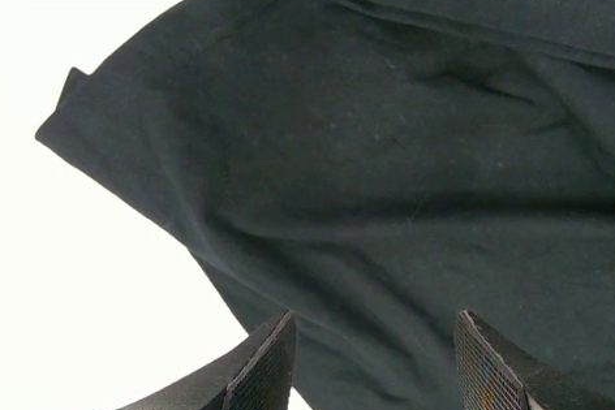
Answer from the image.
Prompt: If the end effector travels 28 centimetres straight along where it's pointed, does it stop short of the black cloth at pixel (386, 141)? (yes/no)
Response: No.

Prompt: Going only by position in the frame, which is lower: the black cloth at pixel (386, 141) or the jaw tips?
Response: The jaw tips.

